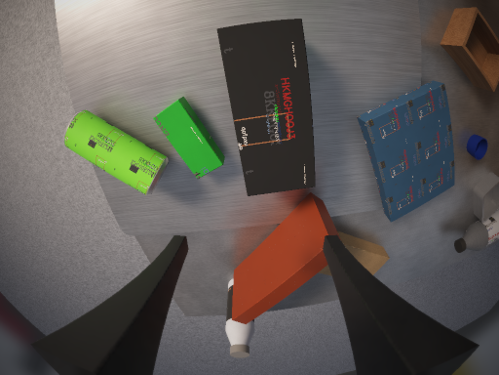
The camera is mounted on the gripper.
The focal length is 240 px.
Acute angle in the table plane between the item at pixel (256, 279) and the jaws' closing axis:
54 degrees
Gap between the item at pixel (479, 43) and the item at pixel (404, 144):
54 millimetres
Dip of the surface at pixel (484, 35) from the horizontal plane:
90 degrees
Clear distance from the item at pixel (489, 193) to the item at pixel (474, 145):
83 millimetres
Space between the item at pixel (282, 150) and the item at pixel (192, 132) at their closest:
25 millimetres
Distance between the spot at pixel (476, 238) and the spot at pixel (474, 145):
218 millimetres
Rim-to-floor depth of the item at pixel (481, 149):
19 millimetres
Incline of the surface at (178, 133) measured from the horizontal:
0 degrees
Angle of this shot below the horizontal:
60 degrees
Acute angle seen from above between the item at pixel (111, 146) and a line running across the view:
34 degrees
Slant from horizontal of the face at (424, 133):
0 degrees
